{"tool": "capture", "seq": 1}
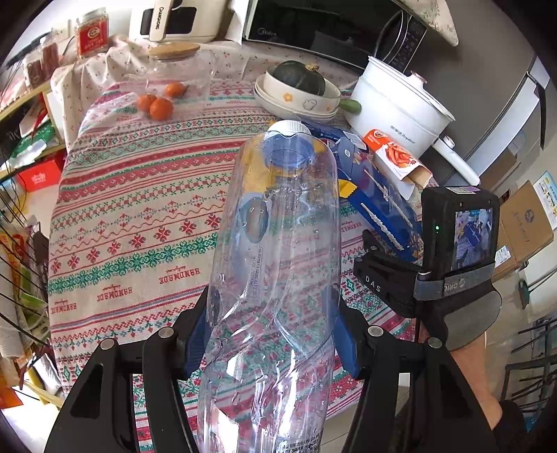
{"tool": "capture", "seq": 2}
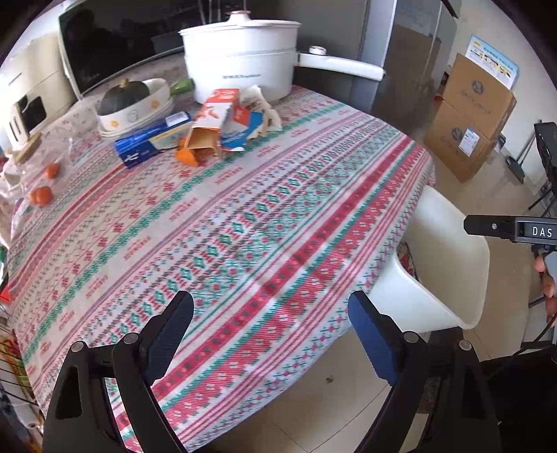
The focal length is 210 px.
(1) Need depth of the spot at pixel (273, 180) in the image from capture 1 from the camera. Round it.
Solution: About 11 cm.
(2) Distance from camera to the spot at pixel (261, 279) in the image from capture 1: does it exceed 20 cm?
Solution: No.
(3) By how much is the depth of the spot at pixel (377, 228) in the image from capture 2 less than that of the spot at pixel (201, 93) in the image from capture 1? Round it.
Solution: 11 cm.
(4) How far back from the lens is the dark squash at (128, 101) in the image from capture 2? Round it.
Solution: About 25 cm.
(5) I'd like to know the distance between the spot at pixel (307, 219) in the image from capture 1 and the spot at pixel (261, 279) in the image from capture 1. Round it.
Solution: About 4 cm.
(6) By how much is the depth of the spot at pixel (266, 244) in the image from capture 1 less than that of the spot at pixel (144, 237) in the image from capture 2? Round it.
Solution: 11 cm.
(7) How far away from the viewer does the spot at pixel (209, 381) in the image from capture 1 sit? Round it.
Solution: About 8 cm.
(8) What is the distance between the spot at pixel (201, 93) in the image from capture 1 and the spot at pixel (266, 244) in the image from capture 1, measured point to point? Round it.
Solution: About 39 cm.
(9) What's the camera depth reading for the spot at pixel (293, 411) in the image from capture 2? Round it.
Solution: About 34 cm.
